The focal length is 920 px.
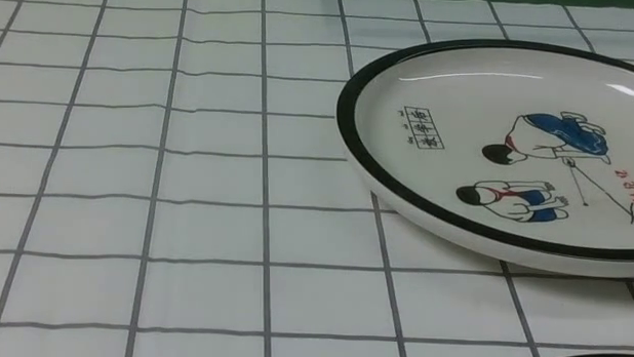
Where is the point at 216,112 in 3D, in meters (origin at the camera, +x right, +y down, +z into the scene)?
(-0.049, -0.033, 0.455)

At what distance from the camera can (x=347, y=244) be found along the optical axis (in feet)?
1.222

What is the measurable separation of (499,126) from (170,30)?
19.6cm

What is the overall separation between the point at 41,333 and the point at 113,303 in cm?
2.8

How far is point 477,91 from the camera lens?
0.480 m

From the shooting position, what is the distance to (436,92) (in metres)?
0.474

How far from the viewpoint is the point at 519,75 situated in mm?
492

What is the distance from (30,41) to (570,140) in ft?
0.945

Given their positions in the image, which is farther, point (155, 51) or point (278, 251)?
point (155, 51)

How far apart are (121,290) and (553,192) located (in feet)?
0.634

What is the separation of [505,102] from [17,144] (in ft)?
0.785

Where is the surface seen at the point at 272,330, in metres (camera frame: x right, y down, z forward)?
(-0.016, 0.054, 0.326)

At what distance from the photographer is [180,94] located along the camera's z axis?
466mm

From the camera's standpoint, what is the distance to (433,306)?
0.345 meters

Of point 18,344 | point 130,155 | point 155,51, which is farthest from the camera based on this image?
point 155,51

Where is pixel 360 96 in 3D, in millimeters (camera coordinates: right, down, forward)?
(20, -38, 435)

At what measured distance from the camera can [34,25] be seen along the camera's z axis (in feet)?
1.709

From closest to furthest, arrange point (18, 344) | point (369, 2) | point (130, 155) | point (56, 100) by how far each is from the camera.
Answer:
1. point (18, 344)
2. point (130, 155)
3. point (56, 100)
4. point (369, 2)

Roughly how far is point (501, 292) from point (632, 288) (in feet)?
0.174

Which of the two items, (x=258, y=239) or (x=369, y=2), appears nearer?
(x=258, y=239)

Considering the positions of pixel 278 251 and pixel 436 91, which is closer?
pixel 278 251

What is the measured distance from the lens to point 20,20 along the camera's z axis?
0.524 m

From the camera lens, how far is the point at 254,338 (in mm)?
323
